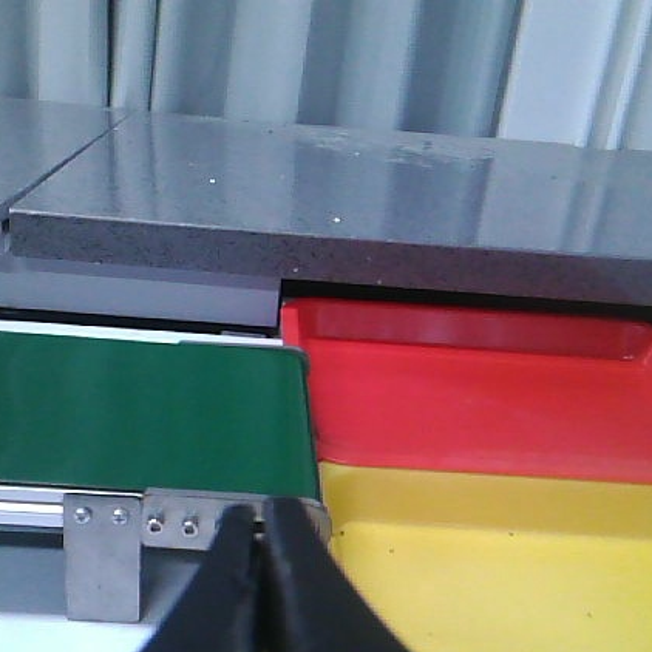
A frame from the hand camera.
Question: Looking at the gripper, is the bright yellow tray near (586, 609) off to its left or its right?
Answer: right

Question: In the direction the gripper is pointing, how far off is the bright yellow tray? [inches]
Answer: 8.2

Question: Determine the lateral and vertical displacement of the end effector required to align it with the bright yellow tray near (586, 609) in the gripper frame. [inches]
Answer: 6.1 to the right, then 6.9 down

